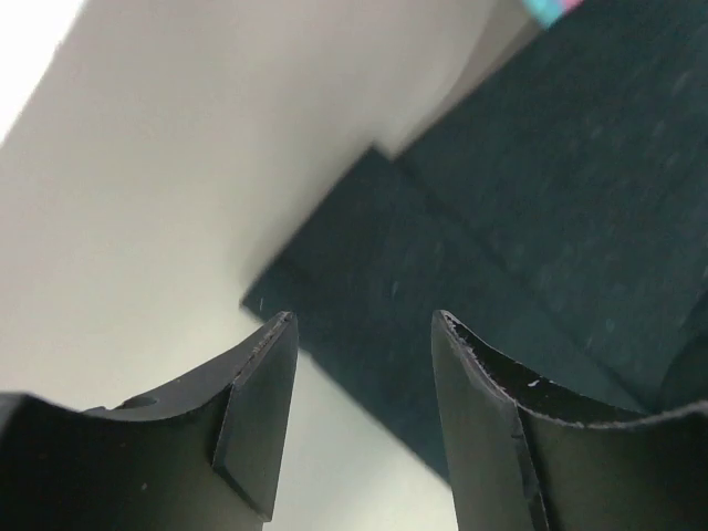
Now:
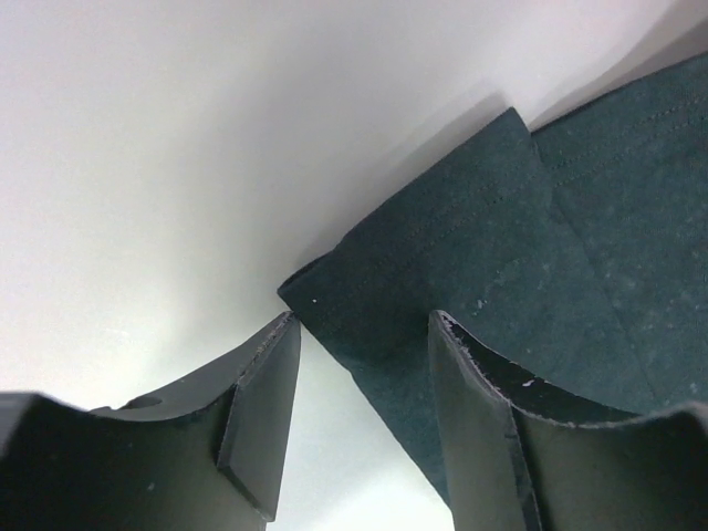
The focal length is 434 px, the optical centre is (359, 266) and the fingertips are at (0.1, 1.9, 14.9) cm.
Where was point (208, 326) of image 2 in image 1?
[188, 327]
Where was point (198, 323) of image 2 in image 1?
[179, 325]
